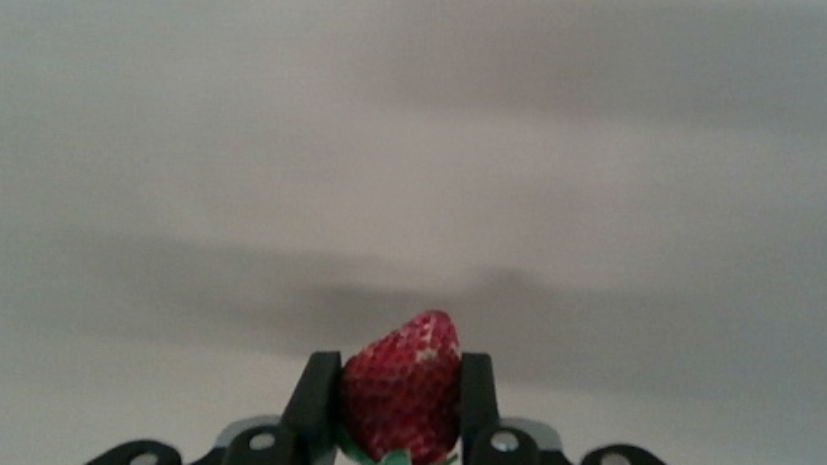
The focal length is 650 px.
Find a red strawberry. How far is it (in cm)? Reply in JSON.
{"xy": [402, 383], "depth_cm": 13.9}
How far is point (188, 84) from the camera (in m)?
0.18
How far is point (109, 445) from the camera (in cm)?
22.1
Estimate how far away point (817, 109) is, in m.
0.17
